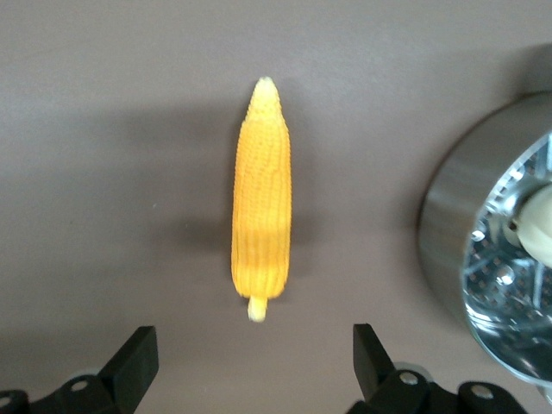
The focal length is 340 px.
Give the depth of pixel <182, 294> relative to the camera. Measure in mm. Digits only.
328
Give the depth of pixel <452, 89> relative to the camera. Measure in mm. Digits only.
275
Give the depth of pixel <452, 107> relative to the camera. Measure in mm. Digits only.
279
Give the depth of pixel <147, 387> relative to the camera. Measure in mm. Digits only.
139
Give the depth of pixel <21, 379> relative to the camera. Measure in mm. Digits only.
355
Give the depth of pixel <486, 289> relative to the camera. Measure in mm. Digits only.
333
